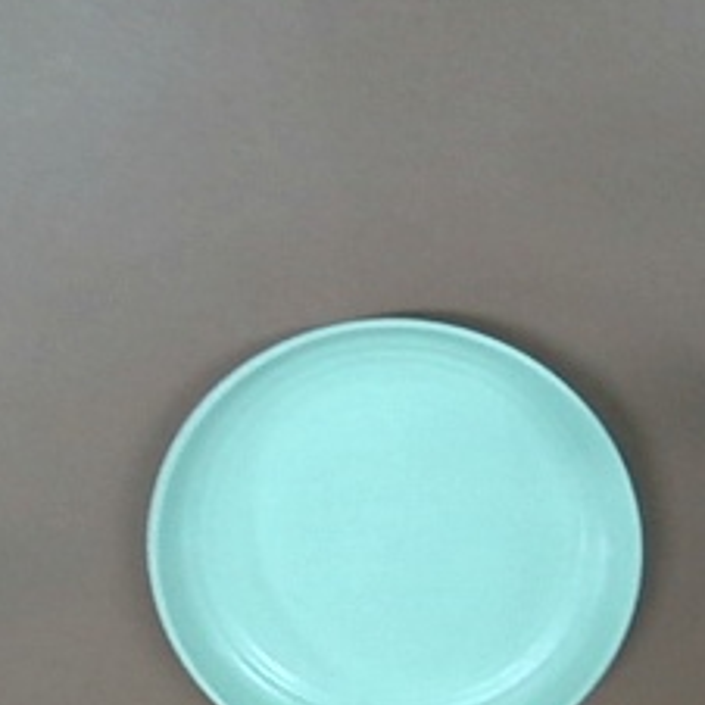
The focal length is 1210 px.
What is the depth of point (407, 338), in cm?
47.3
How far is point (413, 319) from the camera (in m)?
0.486
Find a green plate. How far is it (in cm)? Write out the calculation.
Position in the image: (397, 538)
Edge pixels: (148, 547), (641, 547)
Size in pixels = 641 - 148 = 493 px
Real size ≈ 19.9 cm
Depth = focal length × real size / size in pixels = 1210 × 19.9 / 493 = 48.8 cm
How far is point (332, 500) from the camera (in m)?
0.506
